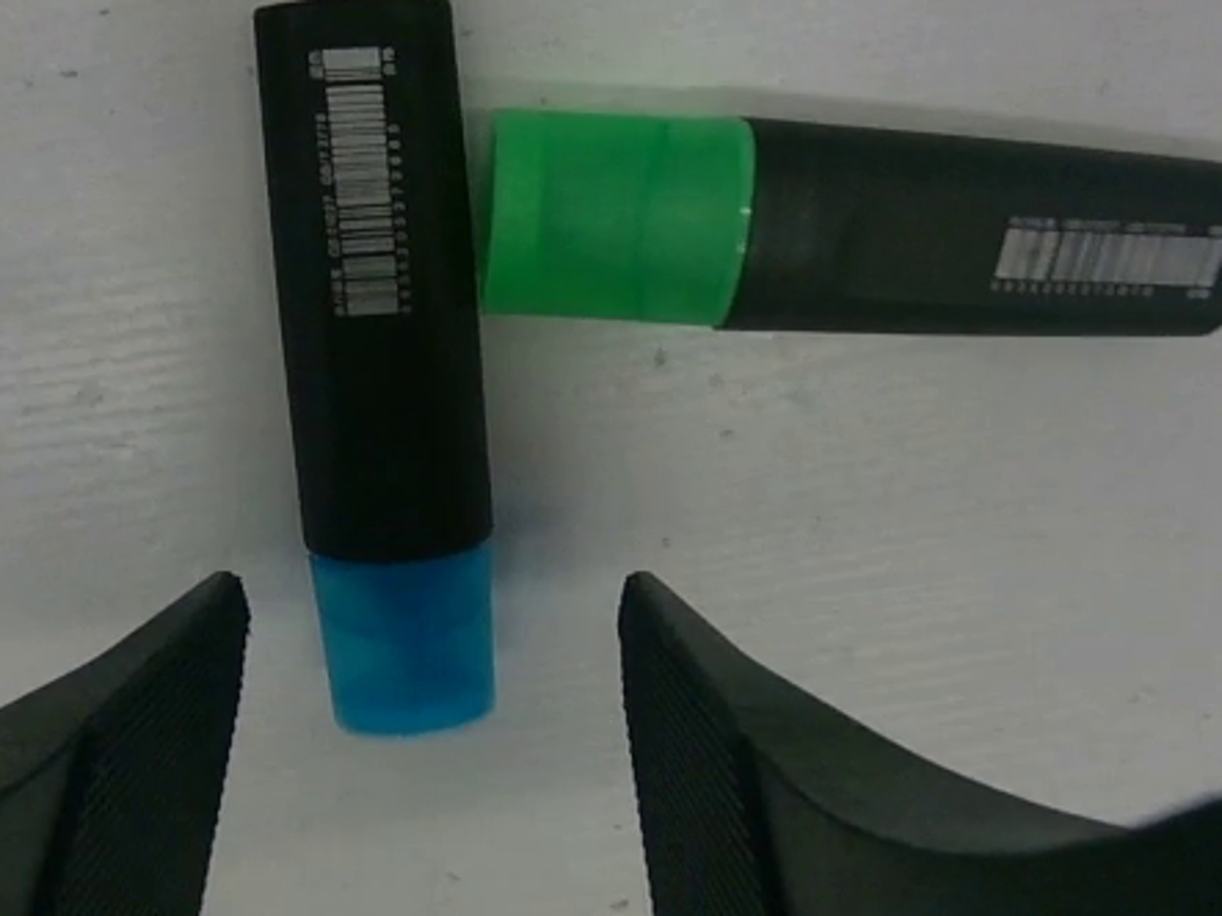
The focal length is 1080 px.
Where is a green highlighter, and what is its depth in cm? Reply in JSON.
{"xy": [649, 219], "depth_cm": 13.1}
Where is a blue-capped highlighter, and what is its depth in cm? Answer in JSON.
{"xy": [362, 117], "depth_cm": 12.7}
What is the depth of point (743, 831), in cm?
8.6
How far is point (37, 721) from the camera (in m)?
0.094
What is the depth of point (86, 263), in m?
0.147
